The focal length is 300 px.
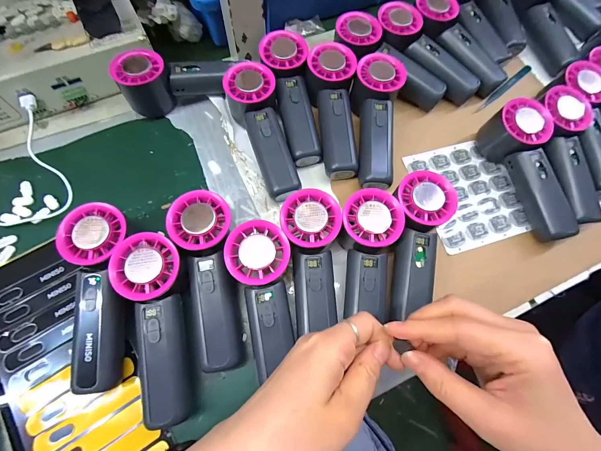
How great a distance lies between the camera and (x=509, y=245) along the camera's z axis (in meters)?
0.333

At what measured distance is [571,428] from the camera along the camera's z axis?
0.160m

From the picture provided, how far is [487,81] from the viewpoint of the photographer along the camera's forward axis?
1.259 feet

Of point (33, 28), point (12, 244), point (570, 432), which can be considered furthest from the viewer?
point (33, 28)

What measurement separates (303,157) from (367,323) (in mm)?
204

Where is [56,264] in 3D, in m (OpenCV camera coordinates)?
(-0.246, 0.039, 0.298)

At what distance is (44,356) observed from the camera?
0.268 meters

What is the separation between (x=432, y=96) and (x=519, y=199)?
160 millimetres

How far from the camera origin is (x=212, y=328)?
0.842 ft

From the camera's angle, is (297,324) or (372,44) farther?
(372,44)

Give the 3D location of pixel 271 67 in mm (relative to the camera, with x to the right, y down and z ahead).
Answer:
(-33, -183, 343)

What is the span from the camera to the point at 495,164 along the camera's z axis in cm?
36.4

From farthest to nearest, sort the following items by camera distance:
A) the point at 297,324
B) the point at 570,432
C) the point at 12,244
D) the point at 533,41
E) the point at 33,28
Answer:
the point at 533,41, the point at 33,28, the point at 12,244, the point at 297,324, the point at 570,432

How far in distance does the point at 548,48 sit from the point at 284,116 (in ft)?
1.303

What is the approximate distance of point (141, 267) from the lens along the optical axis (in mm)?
250

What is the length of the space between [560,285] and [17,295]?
1.794 ft

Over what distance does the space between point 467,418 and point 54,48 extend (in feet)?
1.662

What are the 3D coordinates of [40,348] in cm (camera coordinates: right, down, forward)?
(-24.0, 11.3, 27.4)

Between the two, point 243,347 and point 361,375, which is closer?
point 361,375

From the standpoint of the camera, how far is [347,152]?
0.326m

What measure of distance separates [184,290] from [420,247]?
8.80 inches

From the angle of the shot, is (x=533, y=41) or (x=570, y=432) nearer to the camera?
(x=570, y=432)

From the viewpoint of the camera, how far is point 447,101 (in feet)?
1.291
